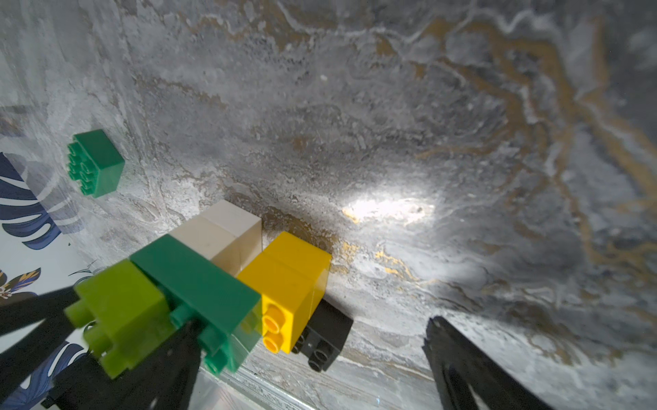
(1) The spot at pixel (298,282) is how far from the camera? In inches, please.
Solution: 4.2 in
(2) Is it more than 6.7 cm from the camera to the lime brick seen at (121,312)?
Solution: Yes
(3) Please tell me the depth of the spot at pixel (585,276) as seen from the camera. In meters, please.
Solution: 0.073 m
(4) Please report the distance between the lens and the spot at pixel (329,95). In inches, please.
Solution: 3.5 in
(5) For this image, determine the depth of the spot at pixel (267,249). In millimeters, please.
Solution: 120 mm
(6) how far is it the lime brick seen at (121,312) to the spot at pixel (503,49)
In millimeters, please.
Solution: 152 mm
